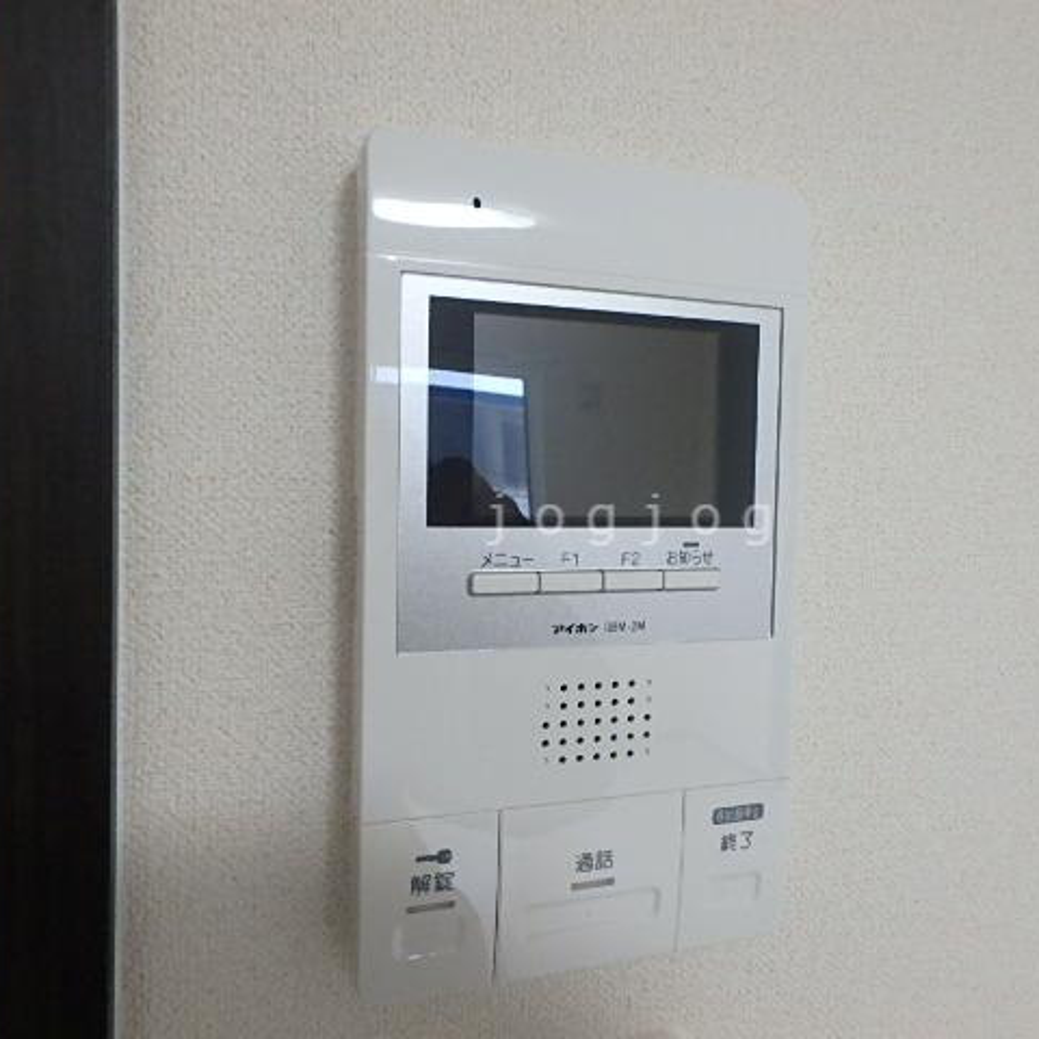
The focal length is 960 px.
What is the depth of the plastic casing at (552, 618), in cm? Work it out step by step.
Endpoints: (585, 159), (574, 969)
Physical size ≈ 23.5 cm
Size in pixels = √((585 - 574)² + (969 - 159)²) = 810 px
Depth = focal length × physical size / size in pixels = 960 × 23.5 / 810 = 27.9 cm
